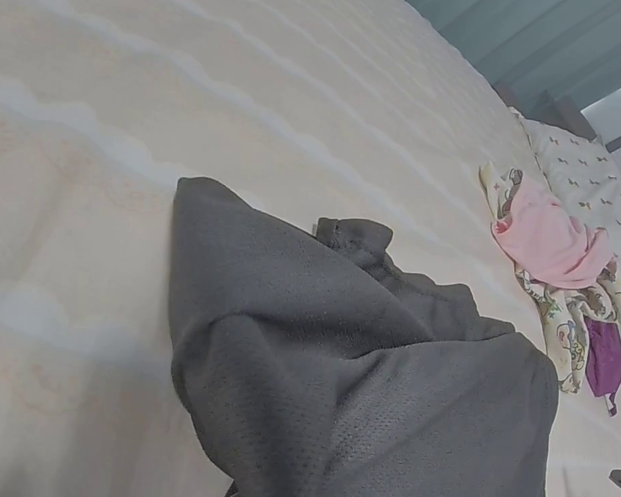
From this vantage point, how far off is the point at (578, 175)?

1018 millimeters

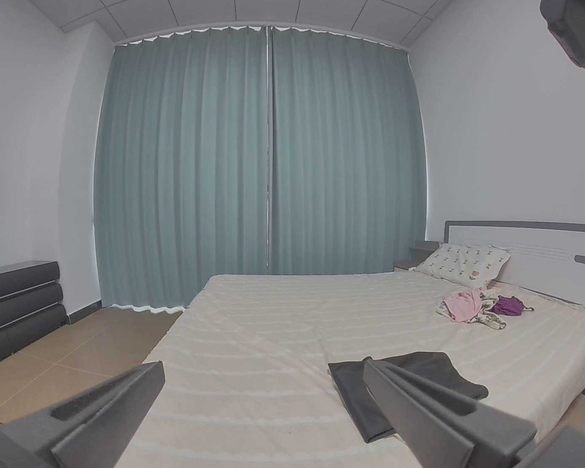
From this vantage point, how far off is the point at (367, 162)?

2039 millimeters

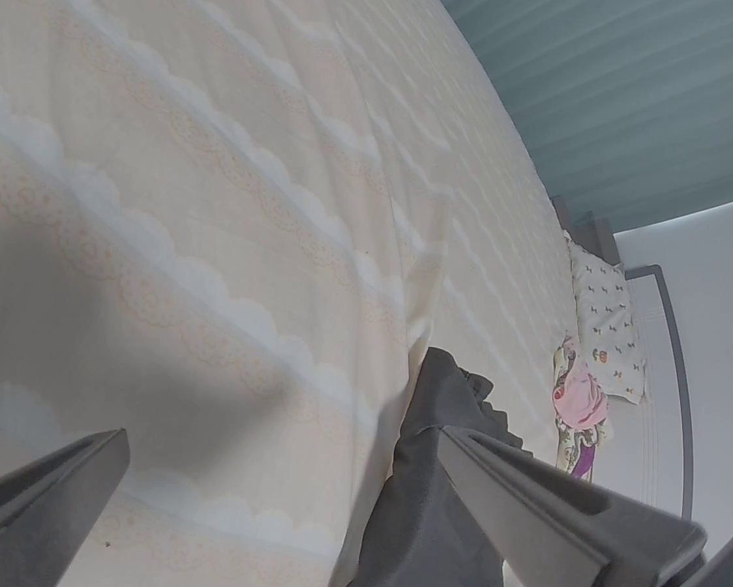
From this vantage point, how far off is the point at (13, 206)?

69 millimeters

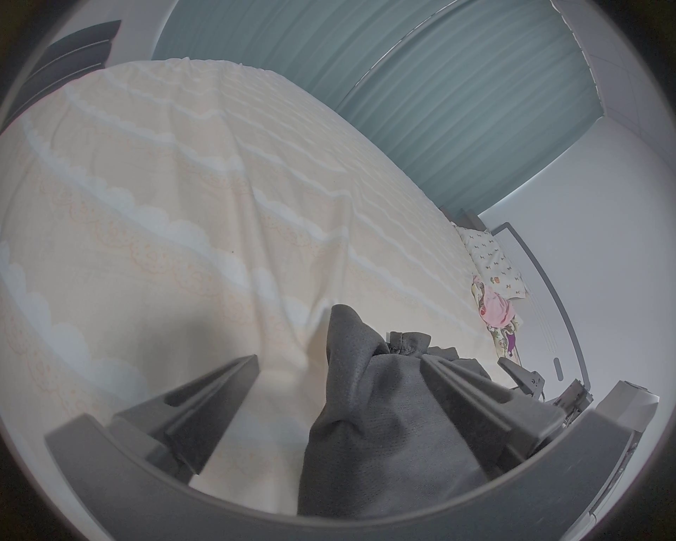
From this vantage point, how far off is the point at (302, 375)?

89 millimeters

